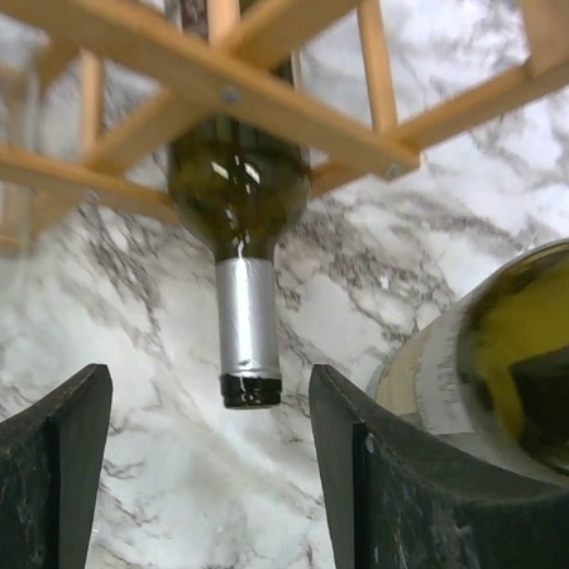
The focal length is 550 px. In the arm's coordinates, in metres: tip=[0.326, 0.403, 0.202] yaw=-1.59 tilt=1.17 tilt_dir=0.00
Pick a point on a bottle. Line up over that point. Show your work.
Bottle: at (238, 170)
Going straight down, the gripper lands at: (243, 430)
Gap right in the image ≈ 0.004 m
Gap up in the image ≈ 0.113 m
Image right, in the arm's axes = (cos(yaw), sin(yaw)) = (cos(-1.59), sin(-1.59)) = (-0.019, -1.000)
Image up, in the arm's axes = (-sin(yaw), cos(yaw)) = (1.000, -0.019)
Move = gap right × image right + gap up × image up = 0.004 × (-0.019, -1.000) + 0.113 × (1.000, -0.019) = (0.113, -0.006) m
New position = tip + move = (0.326, 0.403) + (0.113, -0.006) = (0.439, 0.397) m
Distance to move = √(0.113² + (-0.006)²) = 0.113 m
Lined up before moving (within 0.02 m)? 0.113 ≥ 0.02, so no
